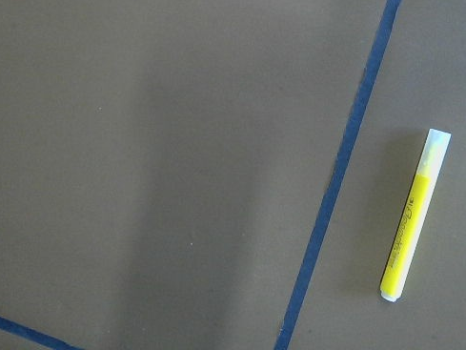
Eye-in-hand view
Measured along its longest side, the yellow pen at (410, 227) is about 13.3 cm.
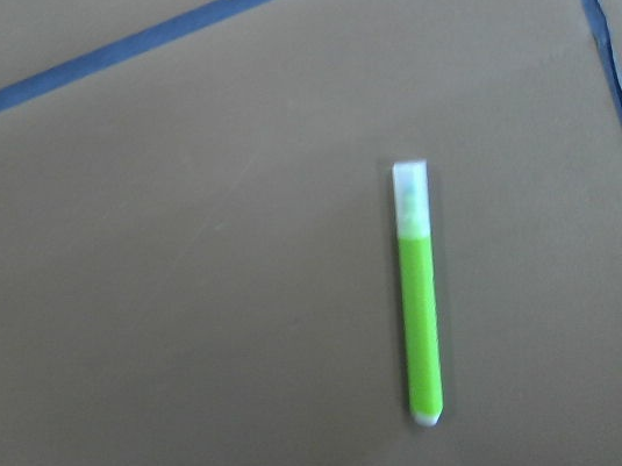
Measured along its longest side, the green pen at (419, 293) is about 13.3 cm.
